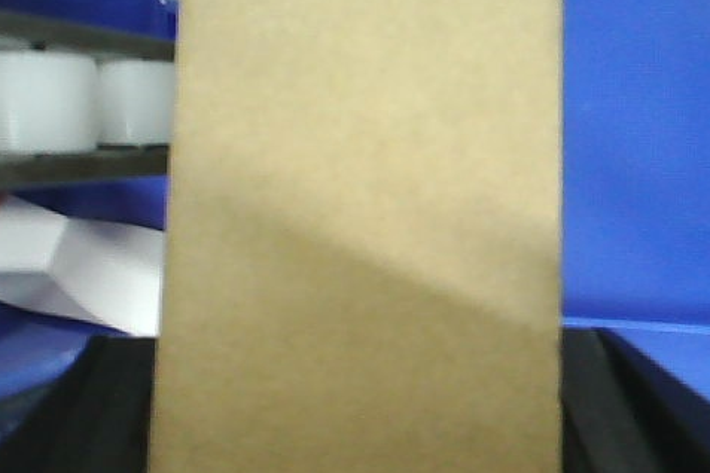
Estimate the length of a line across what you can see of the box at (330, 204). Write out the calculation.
True span ≈ 4.5 cm
Endpoints: (170, 204), (560, 206)
Span in pixels = √((560 - 170)² + (206 - 204)²) = 390 px
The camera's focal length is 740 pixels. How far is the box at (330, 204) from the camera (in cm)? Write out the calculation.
Depth = focal length · true span / span in pixels = 740 · 4.5 / 390 = 8.5 cm
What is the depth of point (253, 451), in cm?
8.3
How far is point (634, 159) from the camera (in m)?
0.259
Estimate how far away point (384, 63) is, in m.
0.084
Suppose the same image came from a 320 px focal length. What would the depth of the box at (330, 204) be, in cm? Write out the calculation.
Depth = focal length · true span / span in pixels = 320 · 4.5 / 390 = 3.7 cm
